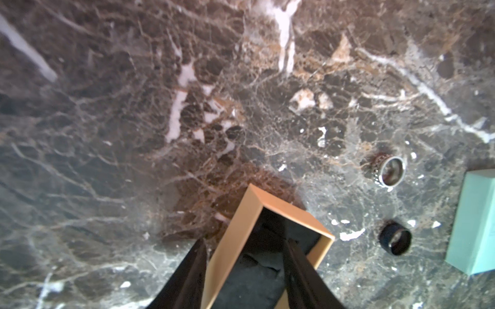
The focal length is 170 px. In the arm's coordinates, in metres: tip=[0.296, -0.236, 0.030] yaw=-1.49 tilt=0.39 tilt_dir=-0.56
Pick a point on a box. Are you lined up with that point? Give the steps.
Box: pixel (258, 200)
Where the gripper would land: (242, 248)
Error right in the image ≈ 0.007 m
Error up in the image ≈ 0.027 m
Image right, in the arm's axes = (cos(yaw), sin(yaw)) = (cos(-1.49), sin(-1.49)) = (0.081, -0.997)
Image up, in the arm's axes = (-sin(yaw), cos(yaw)) = (0.997, 0.081)
Move = error right × image right + error up × image up = 0.007 × (0.081, -0.997) + 0.027 × (0.997, 0.081) = (0.027, -0.005) m
Target = tip + move = (0.296, -0.236) + (0.027, -0.005) = (0.323, -0.241) m
Length of the move = √(0.027² + (-0.005)²) = 0.027 m
Lined up (within 0.02 m)? 0.027 ≥ 0.02, so no
